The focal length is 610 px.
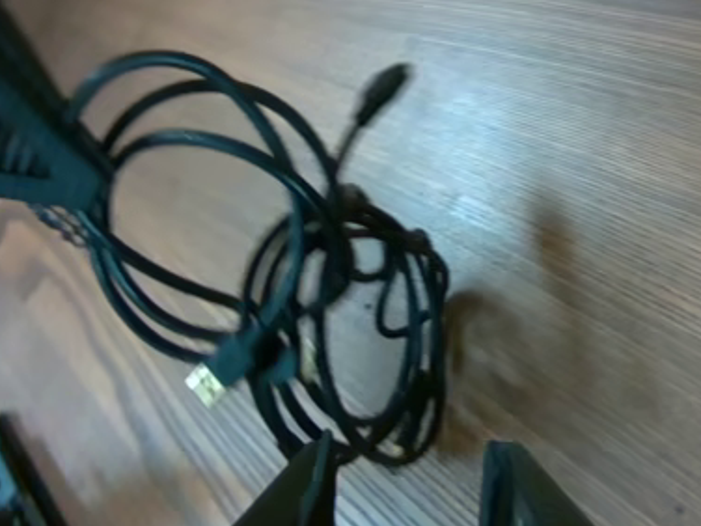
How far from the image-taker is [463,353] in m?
0.33

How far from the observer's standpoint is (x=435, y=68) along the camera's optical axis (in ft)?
1.33

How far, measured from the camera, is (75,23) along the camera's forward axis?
780 mm

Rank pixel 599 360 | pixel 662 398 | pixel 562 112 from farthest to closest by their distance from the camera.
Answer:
1. pixel 562 112
2. pixel 599 360
3. pixel 662 398

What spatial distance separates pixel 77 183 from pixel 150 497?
12.28 inches

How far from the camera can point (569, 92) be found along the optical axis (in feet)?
1.11

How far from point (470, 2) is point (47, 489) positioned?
19.89 inches

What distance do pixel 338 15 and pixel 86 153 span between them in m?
0.33

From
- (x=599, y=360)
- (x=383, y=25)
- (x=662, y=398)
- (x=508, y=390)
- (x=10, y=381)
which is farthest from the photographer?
(x=10, y=381)

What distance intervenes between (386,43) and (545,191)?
18.3 cm

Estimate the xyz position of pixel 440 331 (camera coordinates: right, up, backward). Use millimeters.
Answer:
(50, -37, -325)

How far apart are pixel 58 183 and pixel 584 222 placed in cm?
24.2

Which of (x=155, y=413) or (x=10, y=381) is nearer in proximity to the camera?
(x=155, y=413)

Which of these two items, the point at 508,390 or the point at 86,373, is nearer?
the point at 508,390

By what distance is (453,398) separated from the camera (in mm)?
327

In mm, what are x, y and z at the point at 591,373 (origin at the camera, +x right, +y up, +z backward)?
(119, -54, -286)

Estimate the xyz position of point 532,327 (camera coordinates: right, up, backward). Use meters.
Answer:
(0.096, -0.034, -0.311)

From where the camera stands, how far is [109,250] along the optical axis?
0.739ft

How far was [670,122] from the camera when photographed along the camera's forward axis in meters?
0.30

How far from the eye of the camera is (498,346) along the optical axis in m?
0.32

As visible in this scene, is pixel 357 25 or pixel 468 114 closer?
pixel 468 114

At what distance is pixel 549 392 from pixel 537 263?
0.225 ft

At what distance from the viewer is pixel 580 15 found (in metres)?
0.35
